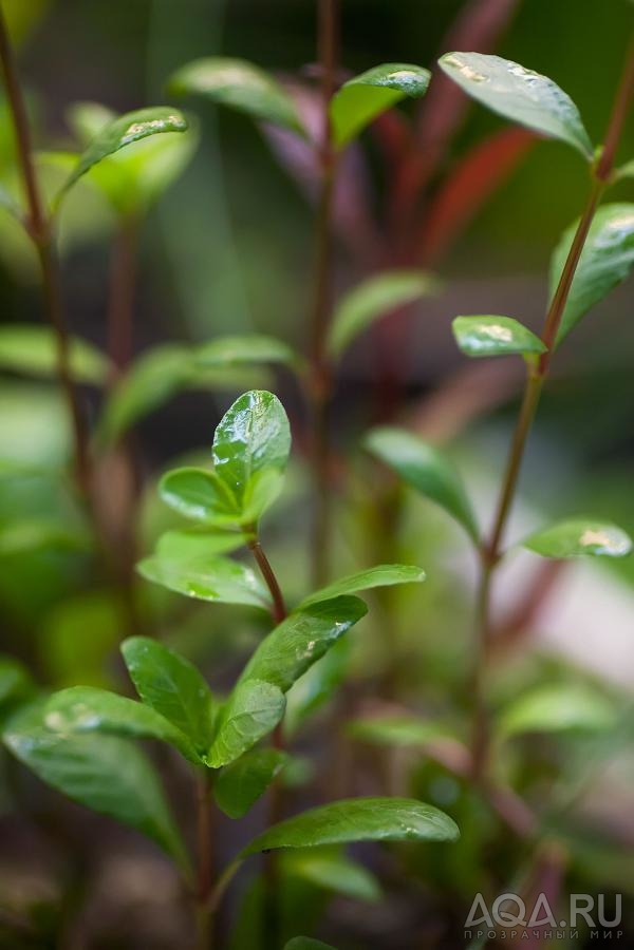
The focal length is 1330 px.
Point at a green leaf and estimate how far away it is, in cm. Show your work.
Location: (358, 825)
Opposite edges: (240, 853), (451, 819)
Apparent size = sqrt((451 - 240)**2 + (853 - 819)**2) = 214 px
Real size ~ 3.1 cm
Depth = focal length * real size / apparent size = 1330 * 3.1 / 214 = 19.3 cm
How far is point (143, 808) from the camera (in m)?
0.22
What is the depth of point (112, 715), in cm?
18.7
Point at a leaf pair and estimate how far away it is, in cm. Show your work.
Location: (282, 106)
Opposite edges: (168, 87), (422, 95)
Apparent size = sqrt((422 - 168)**2 + (95 - 87)**2) = 254 px
Real size ~ 4.3 cm
Depth = focal length * real size / apparent size = 1330 * 4.3 / 254 = 22.5 cm
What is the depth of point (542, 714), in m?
0.26
